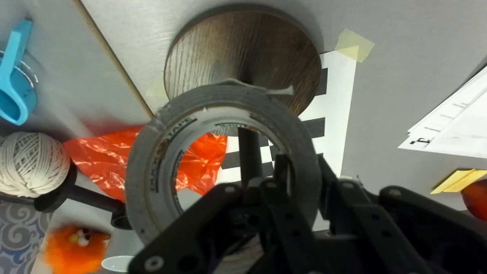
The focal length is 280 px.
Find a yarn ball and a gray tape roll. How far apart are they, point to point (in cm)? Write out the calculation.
Yarn ball: at (34, 157), depth ≈ 31.2 cm
Gray tape roll: at (217, 105), depth ≈ 15.7 cm
Gap in the image plane ≈ 22.3 cm
Depth gap = 31.2 − 15.7 = 15.5 cm
Total distance = √(gap in the image plane² + depth gap²) = √(22.3² + 15.5²) = 27.2 cm
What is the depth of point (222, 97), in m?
0.156
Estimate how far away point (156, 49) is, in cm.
28.2
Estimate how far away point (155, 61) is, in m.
0.292
